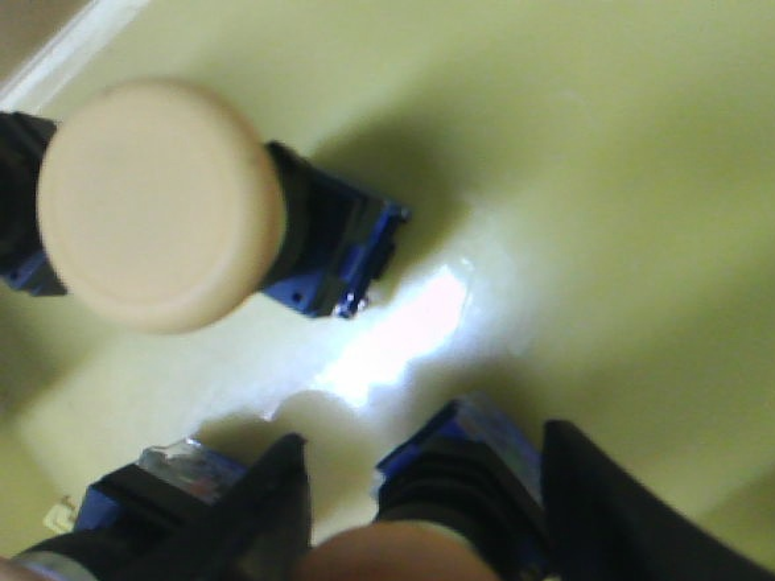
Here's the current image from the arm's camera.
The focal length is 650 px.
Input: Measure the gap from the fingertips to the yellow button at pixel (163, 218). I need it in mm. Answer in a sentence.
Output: From the fingertips, the distance to the yellow button at pixel (163, 218) comes to 63 mm.
